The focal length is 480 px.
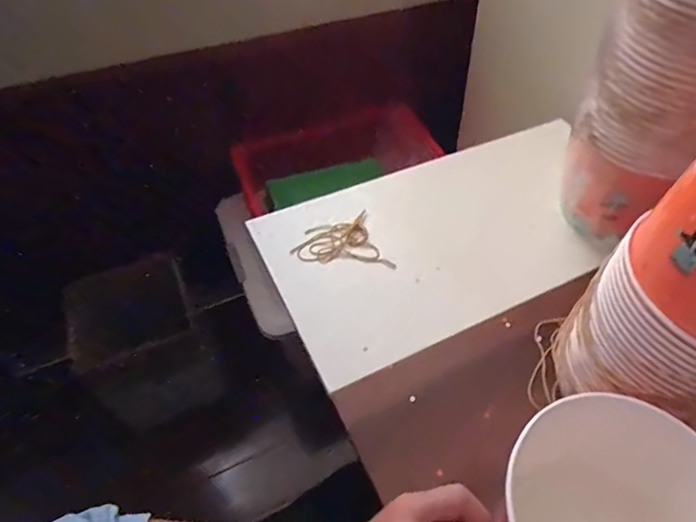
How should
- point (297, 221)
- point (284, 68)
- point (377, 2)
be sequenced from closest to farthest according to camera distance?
point (297, 221), point (284, 68), point (377, 2)

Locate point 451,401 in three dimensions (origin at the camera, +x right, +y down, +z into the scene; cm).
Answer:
(10.8, 14.6, 49.4)

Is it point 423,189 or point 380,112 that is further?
point 380,112

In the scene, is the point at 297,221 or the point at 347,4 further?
the point at 347,4

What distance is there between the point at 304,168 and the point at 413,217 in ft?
1.541

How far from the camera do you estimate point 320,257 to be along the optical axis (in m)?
0.623

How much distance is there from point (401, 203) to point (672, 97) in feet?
1.212

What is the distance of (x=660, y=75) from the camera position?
18.17 inches

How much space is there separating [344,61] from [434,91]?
0.903 feet

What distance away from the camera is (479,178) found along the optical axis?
2.466 ft

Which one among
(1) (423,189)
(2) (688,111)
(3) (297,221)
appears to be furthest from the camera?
(1) (423,189)

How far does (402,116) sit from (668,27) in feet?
2.555

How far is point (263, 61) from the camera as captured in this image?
896mm

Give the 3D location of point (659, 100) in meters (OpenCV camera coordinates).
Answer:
(0.320, -0.164, 0.471)

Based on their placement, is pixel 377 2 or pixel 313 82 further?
pixel 377 2

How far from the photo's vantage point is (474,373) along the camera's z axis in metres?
0.513

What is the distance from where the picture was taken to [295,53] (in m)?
0.939

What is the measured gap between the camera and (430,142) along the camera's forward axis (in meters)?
1.243

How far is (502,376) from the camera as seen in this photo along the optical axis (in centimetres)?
50.9

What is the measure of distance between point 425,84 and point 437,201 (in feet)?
1.818

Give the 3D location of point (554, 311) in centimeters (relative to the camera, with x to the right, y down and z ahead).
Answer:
(24.9, 6.1, 56.1)

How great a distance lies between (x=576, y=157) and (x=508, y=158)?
18.4 cm

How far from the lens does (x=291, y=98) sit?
1003 mm
